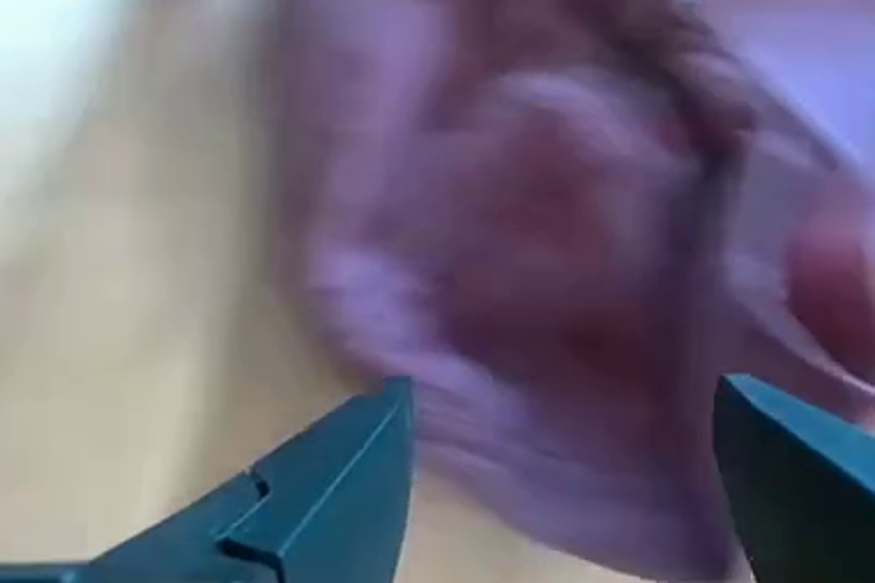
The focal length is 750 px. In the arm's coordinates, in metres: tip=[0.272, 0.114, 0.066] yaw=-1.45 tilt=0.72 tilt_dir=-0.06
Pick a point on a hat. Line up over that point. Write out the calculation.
Hat: at (609, 252)
Going straight down, the gripper lands at: (517, 458)
Gap right in the image ≈ 0.022 m
Gap up in the image ≈ 0.048 m
Image right, in the arm's axes = (cos(yaw), sin(yaw)) = (cos(-1.45), sin(-1.45)) = (0.121, -0.993)
Image up, in the arm's axes = (-sin(yaw), cos(yaw)) = (0.993, 0.121)
Move = gap right * image right + gap up * image up = 0.022 * (0.121, -0.993) + 0.048 * (0.993, 0.121) = (0.050, -0.016) m
New position = tip + move = (0.272, 0.114) + (0.050, -0.016) = (0.322, 0.098) m
Length of the move = sqrt(0.050^2 + (-0.016)^2) = 0.052 m
Lined up before moving (within 0.02 m)? 0.052 >= 0.02, so no
